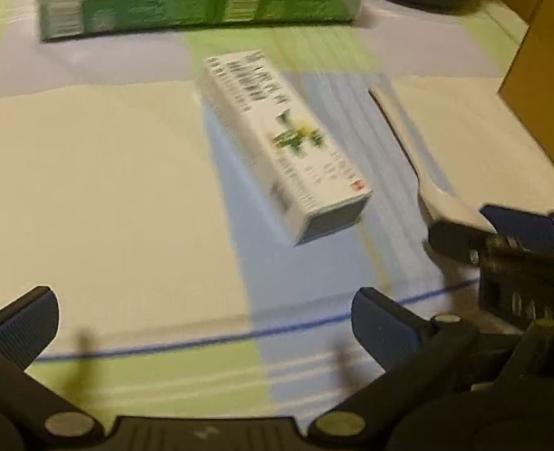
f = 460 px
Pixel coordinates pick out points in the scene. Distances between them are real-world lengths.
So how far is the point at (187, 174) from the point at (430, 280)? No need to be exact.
Just about 141mm.
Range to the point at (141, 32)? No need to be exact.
About 311mm.
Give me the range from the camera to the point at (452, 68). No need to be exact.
Its depth is about 370mm.
